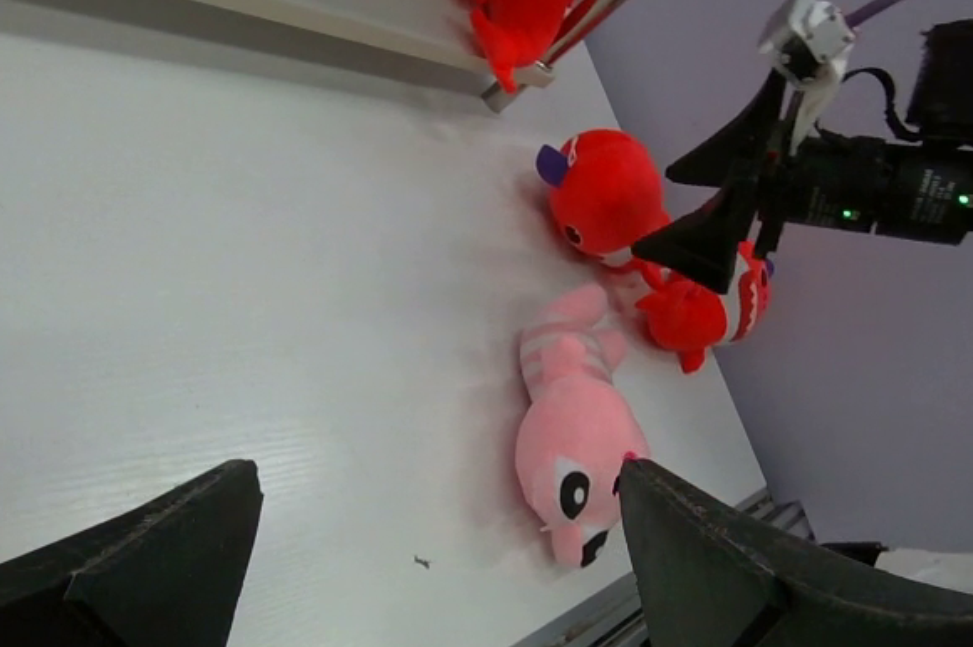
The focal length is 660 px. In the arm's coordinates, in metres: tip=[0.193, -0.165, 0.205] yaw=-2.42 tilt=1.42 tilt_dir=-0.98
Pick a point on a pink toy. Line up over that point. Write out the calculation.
Pink toy: pixel (581, 431)
Going straight down, the gripper lands at: (151, 600)
Offset right in the picture ≈ 0.213 m
Offset up in the picture ≈ 0.119 m
Picture right, in the arm's axes = (cos(yaw), sin(yaw)) = (cos(-2.42), sin(-2.42)) = (-0.751, -0.661)
Picture up, in the arm's axes = (-sin(yaw), cos(yaw)) = (0.661, -0.751)
Move = offset right × picture right + offset up × picture up = 0.213 × (-0.751, -0.661) + 0.119 × (0.661, -0.751) = (-0.081, -0.230) m
Goal = tip + move = (0.193, -0.165) + (-0.081, -0.230) = (0.112, -0.395) m
Length of the move = √((-0.081)² + (-0.230)²) = 0.244 m
Lined up before the move (within 0.02 m)? 0.244 ≥ 0.02, so no
